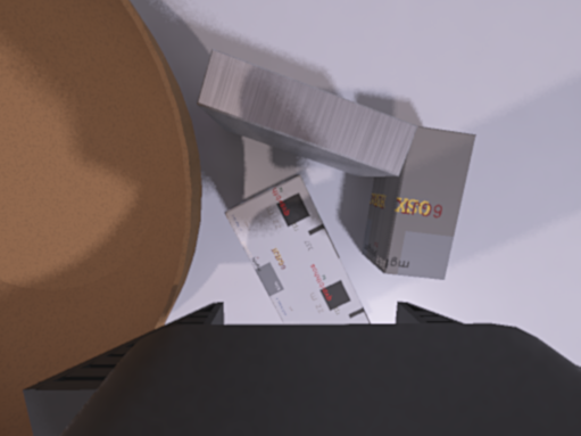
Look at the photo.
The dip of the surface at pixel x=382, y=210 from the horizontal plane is 90 deg.
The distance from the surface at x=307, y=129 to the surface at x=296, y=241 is 5.9cm.
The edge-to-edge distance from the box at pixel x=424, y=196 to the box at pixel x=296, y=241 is 1.6cm.
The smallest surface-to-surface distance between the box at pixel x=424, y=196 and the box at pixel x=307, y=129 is 0.7cm.
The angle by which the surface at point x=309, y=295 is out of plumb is 90 deg.
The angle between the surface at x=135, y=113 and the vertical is 54 deg.
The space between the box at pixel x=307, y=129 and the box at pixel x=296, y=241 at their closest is 1.1cm.
